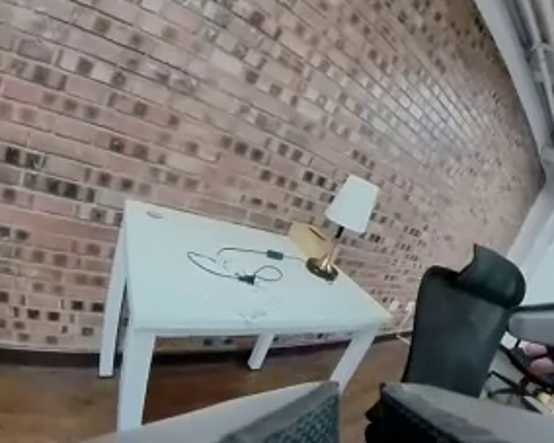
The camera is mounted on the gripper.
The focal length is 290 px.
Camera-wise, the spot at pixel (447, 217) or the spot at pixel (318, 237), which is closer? The spot at pixel (318, 237).
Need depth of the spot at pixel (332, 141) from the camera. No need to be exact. Approximately 1.3 m.
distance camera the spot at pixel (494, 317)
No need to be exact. Approximately 0.8 m.
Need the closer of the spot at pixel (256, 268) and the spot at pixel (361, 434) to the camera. The spot at pixel (256, 268).
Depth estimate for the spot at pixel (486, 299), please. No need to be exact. Approximately 0.8 m.
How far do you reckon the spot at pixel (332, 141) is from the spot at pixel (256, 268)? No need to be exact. Approximately 0.7 m.
